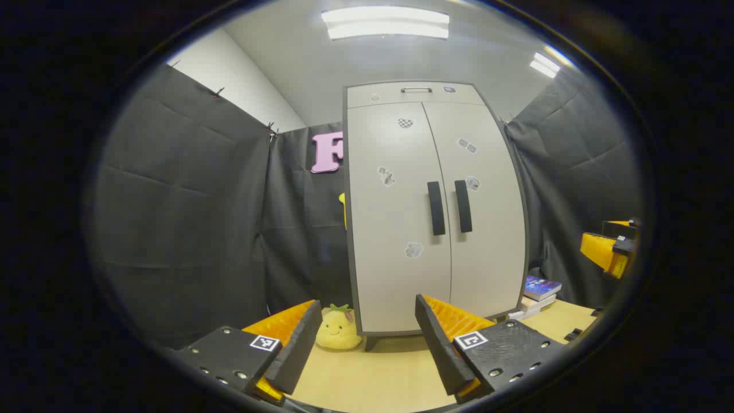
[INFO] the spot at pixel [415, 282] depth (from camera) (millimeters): 428
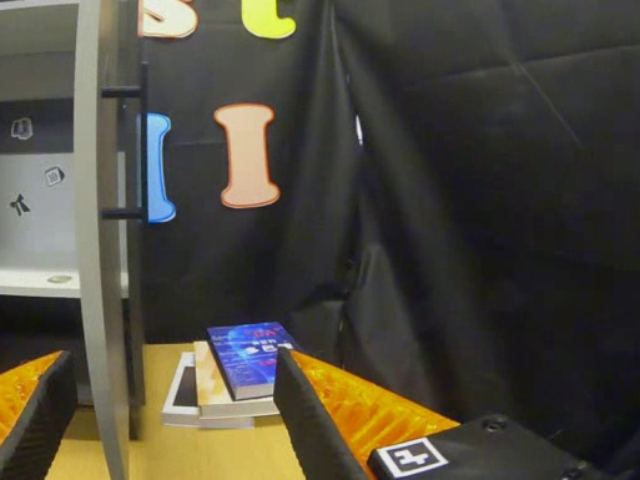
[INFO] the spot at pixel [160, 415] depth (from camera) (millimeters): 623
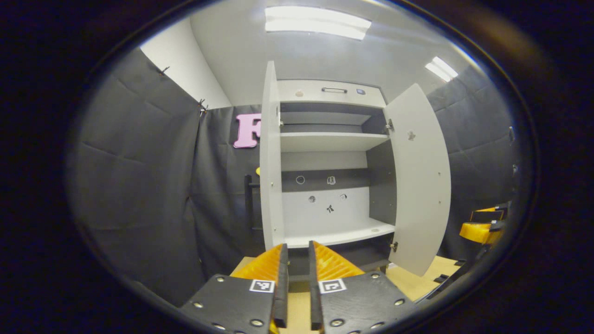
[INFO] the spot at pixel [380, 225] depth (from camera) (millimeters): 614
